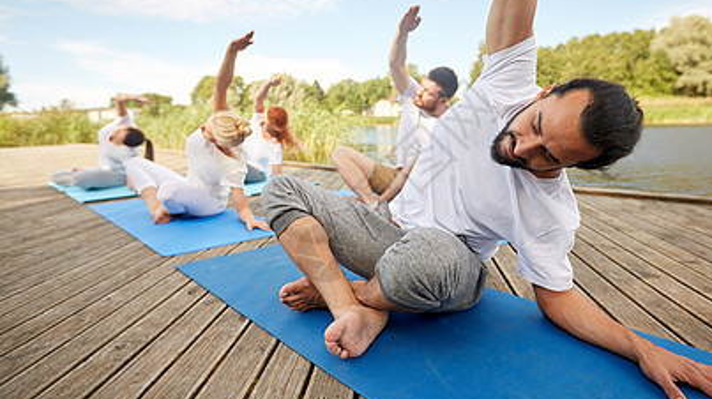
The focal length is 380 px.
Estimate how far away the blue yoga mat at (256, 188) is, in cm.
387.5
